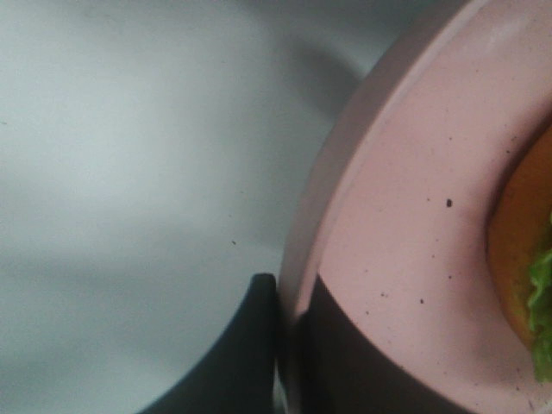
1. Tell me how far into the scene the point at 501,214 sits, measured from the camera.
13.3 centimetres
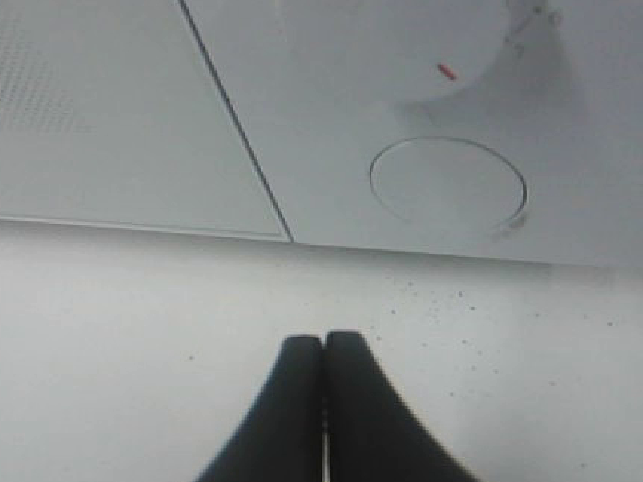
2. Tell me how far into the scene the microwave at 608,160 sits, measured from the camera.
14.2 centimetres
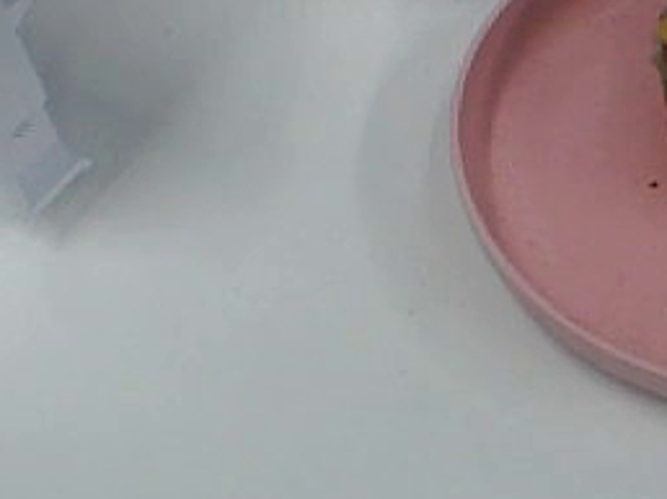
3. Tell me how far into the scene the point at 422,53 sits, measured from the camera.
47.0 centimetres
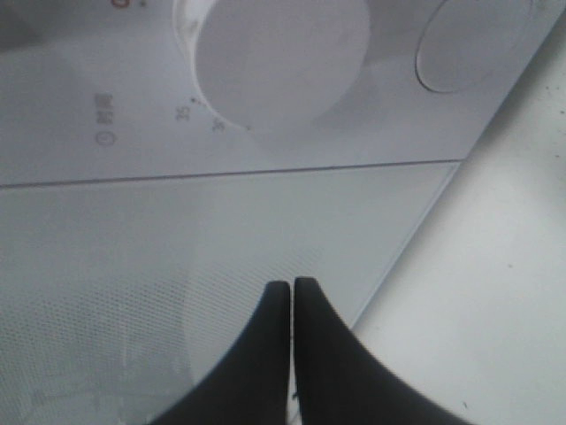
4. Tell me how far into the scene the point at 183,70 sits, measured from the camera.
9.2 centimetres
